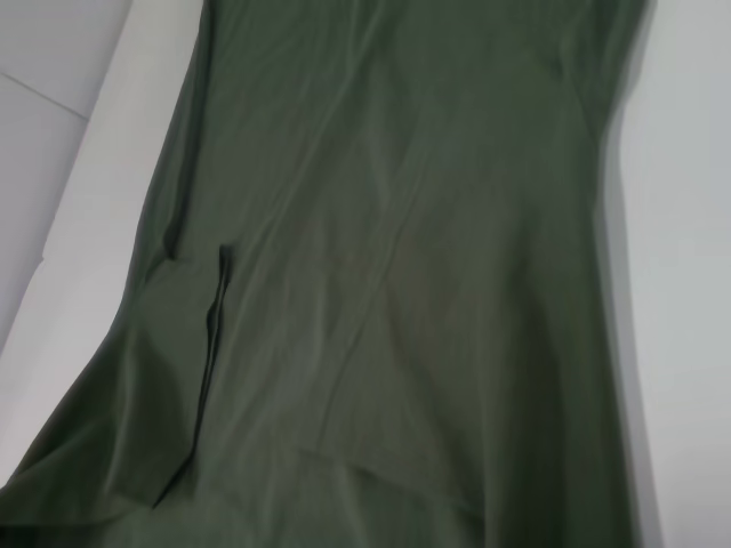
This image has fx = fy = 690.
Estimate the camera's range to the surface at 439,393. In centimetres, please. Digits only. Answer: 28.5
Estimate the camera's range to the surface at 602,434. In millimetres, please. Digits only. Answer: 233
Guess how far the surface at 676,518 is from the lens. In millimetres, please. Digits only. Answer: 208
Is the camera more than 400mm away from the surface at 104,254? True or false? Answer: true
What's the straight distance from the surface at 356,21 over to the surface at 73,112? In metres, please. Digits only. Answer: 0.682
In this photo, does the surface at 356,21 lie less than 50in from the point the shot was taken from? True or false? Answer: true
